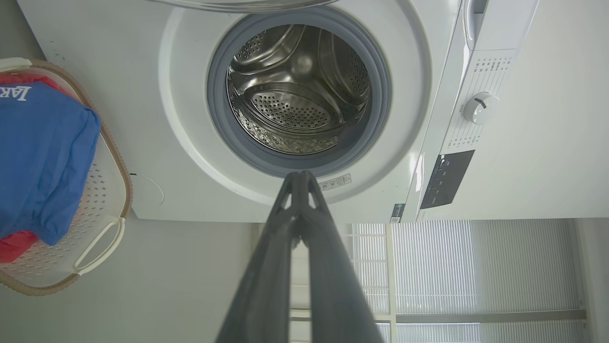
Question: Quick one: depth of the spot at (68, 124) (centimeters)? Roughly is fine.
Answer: 34

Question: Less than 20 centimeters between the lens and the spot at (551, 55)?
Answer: no

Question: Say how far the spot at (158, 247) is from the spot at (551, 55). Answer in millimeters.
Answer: 1084

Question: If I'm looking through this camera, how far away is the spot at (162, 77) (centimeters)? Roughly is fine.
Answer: 41

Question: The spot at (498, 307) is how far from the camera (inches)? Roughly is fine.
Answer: 64

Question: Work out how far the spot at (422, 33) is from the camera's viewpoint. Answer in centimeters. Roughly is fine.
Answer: 35

